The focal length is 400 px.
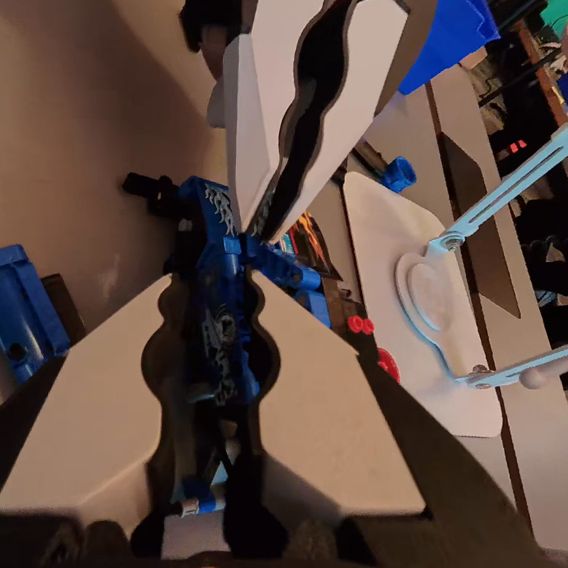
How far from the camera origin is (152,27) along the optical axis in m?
0.282

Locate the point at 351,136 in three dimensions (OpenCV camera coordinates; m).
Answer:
(0.023, -0.057, 0.171)

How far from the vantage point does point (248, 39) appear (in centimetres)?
14.0

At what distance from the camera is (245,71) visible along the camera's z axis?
5.61 inches

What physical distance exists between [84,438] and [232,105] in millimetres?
123

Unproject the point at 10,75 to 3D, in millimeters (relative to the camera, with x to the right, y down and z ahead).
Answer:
(-139, -105, 190)

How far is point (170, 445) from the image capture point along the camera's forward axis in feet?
0.237

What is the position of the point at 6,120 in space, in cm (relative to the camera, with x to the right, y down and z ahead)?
(-13.4, -7.8, 17.9)

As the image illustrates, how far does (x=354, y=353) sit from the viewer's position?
0.099 meters

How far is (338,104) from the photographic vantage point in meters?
0.165

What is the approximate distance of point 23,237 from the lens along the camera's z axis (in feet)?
0.533

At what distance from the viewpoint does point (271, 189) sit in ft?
0.508

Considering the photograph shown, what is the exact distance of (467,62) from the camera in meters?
0.836
